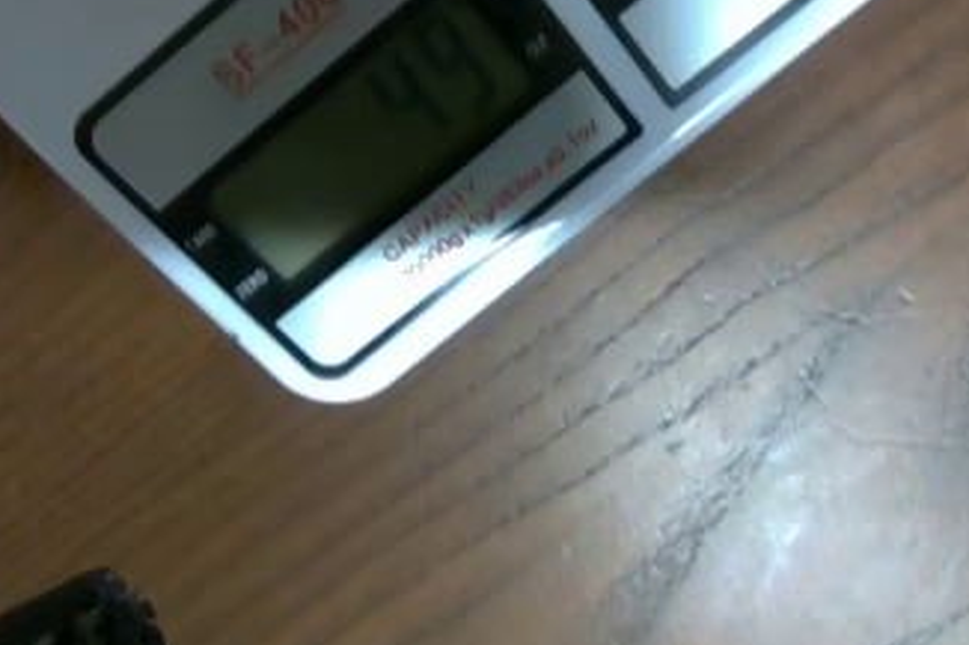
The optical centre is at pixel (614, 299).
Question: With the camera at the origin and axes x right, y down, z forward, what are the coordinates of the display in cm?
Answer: (-3.3, -2.7, 14.9)

